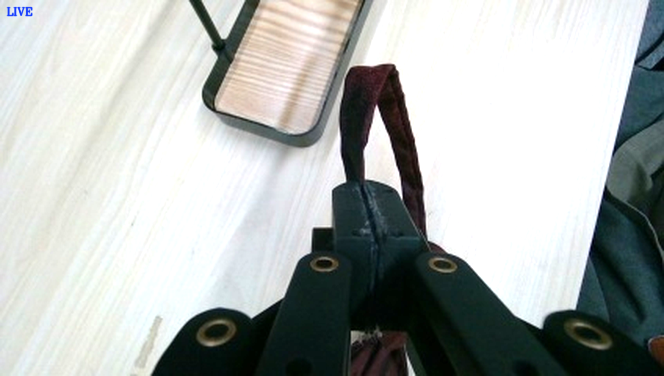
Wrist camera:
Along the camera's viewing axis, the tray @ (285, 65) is 293 millimeters out.
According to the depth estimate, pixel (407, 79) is 294 millimeters from the camera.
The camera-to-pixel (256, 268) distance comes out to 266 millimeters.
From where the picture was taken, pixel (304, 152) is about 284 millimeters away.
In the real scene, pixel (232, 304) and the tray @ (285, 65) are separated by 202 millimeters, point to point.
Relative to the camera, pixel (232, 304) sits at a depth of 261 millimeters.
